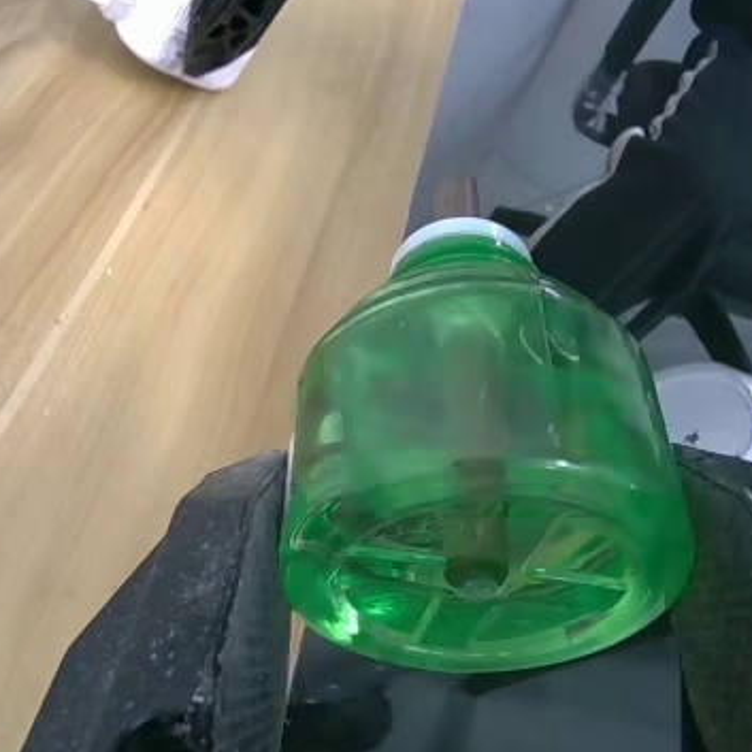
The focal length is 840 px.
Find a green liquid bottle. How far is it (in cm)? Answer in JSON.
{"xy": [486, 516], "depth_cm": 7.8}
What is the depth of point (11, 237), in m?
0.274
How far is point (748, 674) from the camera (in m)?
0.073
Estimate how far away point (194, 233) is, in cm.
30.7
